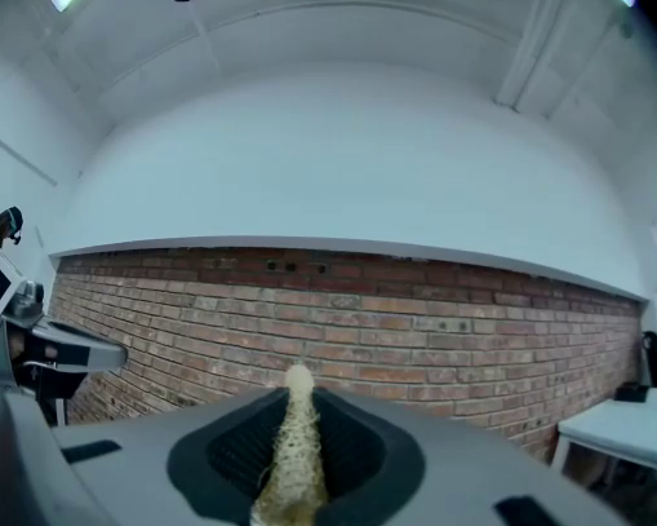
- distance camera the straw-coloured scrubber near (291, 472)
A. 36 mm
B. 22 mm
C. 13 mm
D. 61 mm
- D
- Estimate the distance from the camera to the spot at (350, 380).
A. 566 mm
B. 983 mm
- A
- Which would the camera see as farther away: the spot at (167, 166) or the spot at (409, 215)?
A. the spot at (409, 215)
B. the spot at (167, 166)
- B
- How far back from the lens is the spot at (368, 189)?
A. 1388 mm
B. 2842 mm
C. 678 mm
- C
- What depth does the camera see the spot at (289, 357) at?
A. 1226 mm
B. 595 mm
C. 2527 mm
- B
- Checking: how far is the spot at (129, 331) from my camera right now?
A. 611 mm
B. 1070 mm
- A
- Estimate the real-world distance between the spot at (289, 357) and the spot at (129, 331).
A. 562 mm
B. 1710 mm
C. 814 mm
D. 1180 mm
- C
